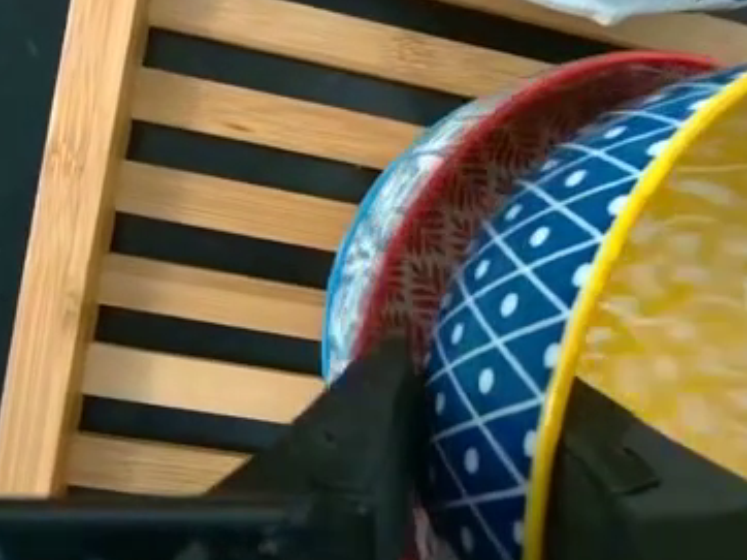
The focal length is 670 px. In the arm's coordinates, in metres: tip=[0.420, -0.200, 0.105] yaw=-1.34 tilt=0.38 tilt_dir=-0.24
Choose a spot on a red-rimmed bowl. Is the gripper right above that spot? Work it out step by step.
Red-rimmed bowl: at (430, 257)
Where the gripper would land: (363, 299)
Error right in the picture ≈ -0.002 m
Error up in the picture ≈ 0.016 m
Picture right, in the arm's axes = (cos(yaw), sin(yaw)) = (cos(-1.34), sin(-1.34)) = (0.229, -0.973)
Picture up, in the arm's axes = (-sin(yaw), cos(yaw)) = (0.973, 0.229)
Move = error right × picture right + error up × picture up = -0.002 × (0.229, -0.973) + 0.016 × (0.973, 0.229) = (0.015, 0.006) m
Goal = tip + move = (0.420, -0.200) + (0.015, 0.006) = (0.435, -0.194) m
Length of the move = √(0.015² + 0.006²) = 0.016 m
Lined up (within 0.02 m)? 0.016 < 0.02, so yes
